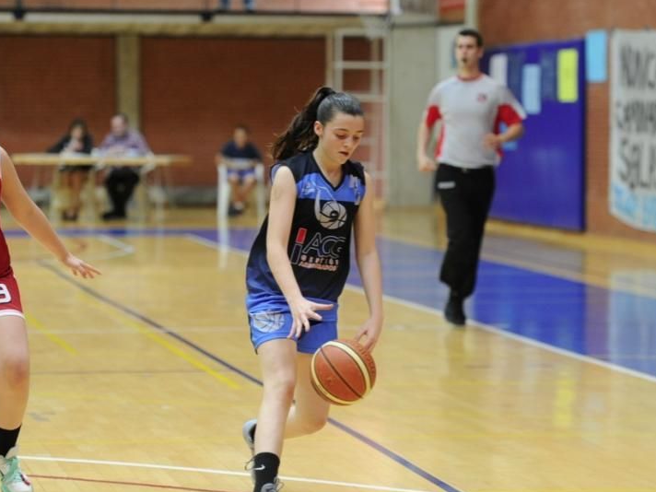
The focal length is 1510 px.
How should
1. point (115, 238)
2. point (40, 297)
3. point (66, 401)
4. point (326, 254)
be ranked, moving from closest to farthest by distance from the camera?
point (326, 254) → point (66, 401) → point (40, 297) → point (115, 238)

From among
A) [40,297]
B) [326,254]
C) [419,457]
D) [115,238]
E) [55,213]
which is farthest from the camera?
[55,213]

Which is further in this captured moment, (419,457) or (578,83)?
(578,83)

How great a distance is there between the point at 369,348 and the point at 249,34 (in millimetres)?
21977

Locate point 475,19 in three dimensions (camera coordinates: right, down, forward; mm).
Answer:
(2374, -3631, 24243)

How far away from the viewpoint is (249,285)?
5.90 m

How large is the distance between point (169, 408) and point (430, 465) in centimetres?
189

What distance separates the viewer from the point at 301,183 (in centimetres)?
581

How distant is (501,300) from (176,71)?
15.4m

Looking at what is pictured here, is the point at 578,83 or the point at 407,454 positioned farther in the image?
the point at 578,83

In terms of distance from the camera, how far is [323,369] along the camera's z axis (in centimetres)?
558

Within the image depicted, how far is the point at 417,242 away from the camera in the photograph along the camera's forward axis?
62.9 ft

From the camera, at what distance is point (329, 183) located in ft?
19.2

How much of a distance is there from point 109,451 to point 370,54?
2131cm

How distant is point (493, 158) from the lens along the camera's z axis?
11395 mm

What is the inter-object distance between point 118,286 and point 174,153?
13896 millimetres

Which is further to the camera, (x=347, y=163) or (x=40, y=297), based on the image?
(x=40, y=297)

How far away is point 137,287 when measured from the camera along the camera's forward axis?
13.9m

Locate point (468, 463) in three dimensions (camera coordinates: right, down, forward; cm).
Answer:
(63, 98, 681)

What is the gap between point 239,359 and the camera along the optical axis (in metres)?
9.87

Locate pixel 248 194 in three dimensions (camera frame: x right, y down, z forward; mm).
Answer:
(-1369, -879, 25906)

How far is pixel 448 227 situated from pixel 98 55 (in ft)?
55.5

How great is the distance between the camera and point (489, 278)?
15085mm
